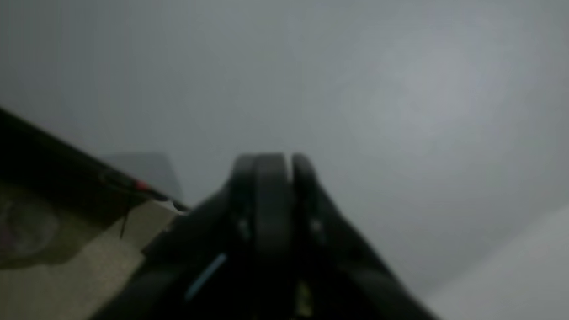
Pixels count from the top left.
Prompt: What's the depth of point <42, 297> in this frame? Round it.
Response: about 90 centimeters

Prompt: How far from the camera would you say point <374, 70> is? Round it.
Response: about 17 centimeters

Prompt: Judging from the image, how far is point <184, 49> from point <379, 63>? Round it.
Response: about 7 centimeters

